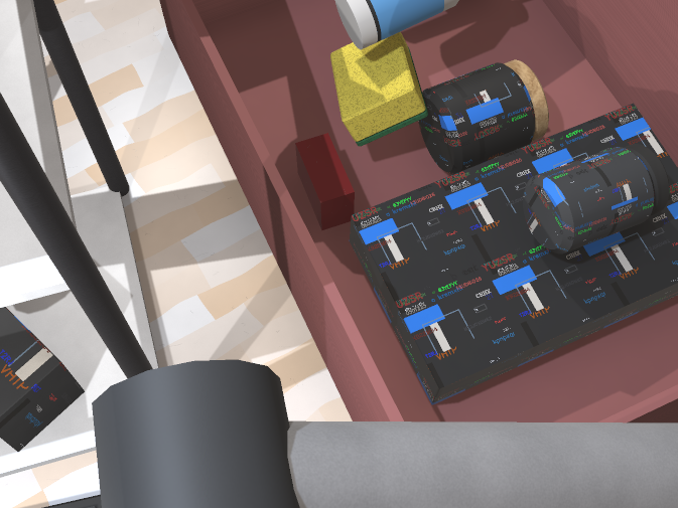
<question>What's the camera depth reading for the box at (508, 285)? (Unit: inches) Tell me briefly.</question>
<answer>The depth is 29.8 inches.</answer>
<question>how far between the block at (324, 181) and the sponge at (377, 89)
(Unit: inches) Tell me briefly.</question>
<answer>My estimate is 3.9 inches.</answer>
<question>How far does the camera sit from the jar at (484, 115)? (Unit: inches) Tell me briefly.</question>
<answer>It's roughly 32.0 inches from the lens.</answer>
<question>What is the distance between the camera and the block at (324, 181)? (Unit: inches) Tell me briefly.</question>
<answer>The depth is 32.1 inches.</answer>
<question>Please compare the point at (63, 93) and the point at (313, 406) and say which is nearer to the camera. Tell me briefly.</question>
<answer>It looks like the point at (313, 406) is nearer.</answer>
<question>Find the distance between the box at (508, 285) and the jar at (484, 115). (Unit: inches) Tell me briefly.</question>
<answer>Somewhere around 6.4 inches.</answer>
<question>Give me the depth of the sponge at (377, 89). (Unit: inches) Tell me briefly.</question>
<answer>About 32.2 inches.</answer>
